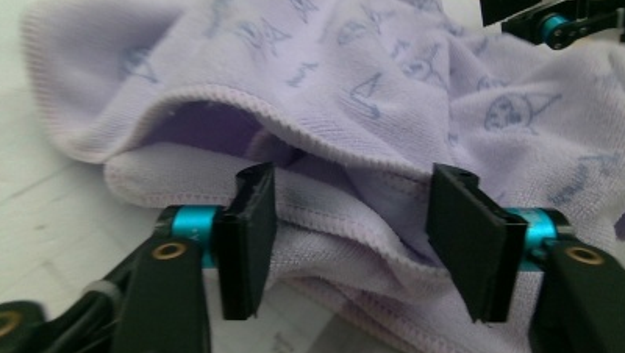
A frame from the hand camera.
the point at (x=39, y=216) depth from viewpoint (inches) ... 5.0
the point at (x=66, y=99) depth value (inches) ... 5.0
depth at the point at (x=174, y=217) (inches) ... 3.1
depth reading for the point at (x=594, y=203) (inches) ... 3.9
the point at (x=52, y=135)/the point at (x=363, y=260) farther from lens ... point at (x=52, y=135)
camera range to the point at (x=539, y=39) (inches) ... 7.9
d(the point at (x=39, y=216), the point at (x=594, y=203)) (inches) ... 7.3
